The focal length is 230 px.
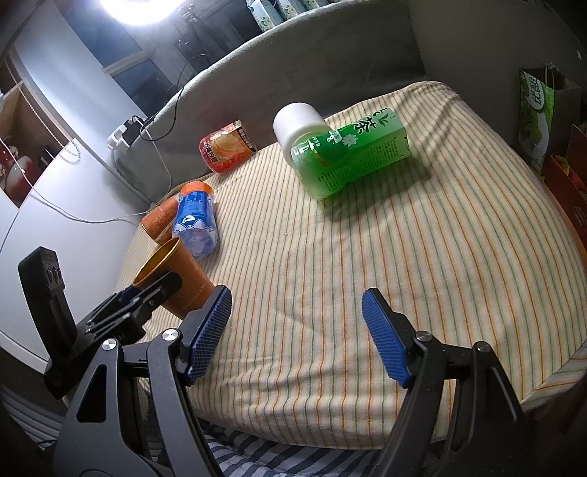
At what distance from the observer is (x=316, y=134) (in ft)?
0.784

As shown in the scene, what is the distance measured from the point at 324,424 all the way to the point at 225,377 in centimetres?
10.9

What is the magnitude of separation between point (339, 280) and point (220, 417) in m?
0.186

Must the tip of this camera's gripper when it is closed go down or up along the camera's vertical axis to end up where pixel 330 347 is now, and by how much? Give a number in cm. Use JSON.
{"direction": "down", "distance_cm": 5.2}

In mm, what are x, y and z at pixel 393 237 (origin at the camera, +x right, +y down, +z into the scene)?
(85, 5, 182)

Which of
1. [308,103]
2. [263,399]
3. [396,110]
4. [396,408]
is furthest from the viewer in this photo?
[308,103]

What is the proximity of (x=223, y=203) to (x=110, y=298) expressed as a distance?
0.239 m

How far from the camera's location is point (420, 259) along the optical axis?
0.520 feet

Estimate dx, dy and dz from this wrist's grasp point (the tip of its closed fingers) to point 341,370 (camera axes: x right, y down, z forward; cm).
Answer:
(3.3, 6.3, 1.1)

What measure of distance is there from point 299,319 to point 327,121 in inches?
11.98

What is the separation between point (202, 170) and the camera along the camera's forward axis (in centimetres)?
52.4

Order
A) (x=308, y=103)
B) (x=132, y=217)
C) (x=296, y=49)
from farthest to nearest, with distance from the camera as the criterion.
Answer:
(x=132, y=217) → (x=308, y=103) → (x=296, y=49)

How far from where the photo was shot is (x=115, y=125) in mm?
558

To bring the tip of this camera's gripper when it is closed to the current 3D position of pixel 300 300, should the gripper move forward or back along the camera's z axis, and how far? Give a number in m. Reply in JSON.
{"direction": "forward", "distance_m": 0.065}

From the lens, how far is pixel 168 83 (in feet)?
2.931

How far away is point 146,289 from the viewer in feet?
0.511

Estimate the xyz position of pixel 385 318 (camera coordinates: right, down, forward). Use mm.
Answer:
(38, 36, 84)

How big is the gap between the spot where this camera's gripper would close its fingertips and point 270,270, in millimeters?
106

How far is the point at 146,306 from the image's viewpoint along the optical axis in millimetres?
146

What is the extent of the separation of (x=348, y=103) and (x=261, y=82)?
0.565ft

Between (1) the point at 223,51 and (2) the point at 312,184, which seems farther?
(1) the point at 223,51

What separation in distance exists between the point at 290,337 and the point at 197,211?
211mm

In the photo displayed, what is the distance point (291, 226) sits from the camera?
10.00 inches

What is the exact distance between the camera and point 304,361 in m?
0.160

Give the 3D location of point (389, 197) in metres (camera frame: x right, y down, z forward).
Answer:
(0.094, -0.034, 0.207)

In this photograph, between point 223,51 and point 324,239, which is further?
point 223,51

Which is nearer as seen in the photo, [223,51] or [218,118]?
[218,118]
